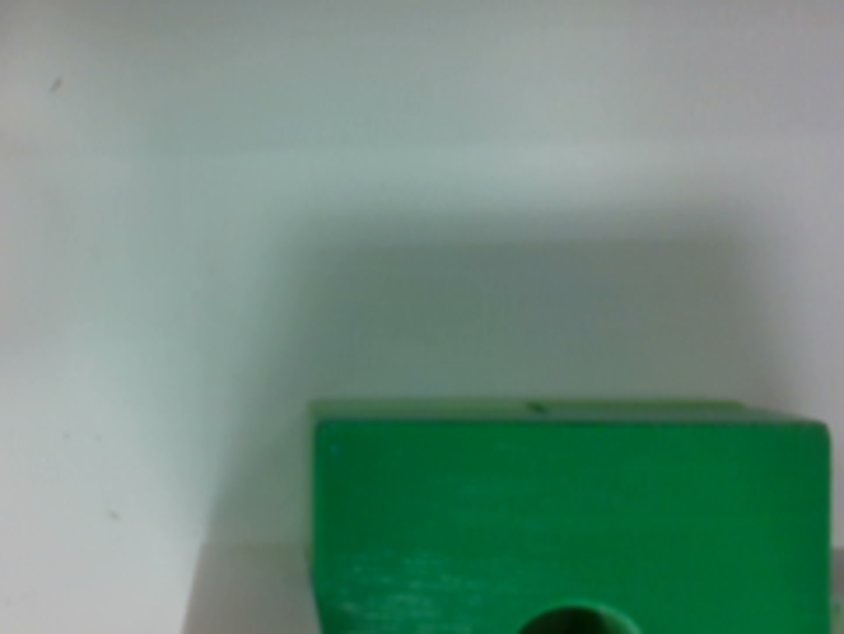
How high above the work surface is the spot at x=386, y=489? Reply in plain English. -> It's 3.2 centimetres up.
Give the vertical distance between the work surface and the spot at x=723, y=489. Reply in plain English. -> It's 3.4 centimetres up.
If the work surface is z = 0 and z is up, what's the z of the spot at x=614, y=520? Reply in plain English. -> It's 3.4 centimetres up.
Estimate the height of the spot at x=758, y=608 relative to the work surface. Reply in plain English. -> It's 3.4 centimetres up.
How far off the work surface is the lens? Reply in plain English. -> It's 15.2 centimetres up.
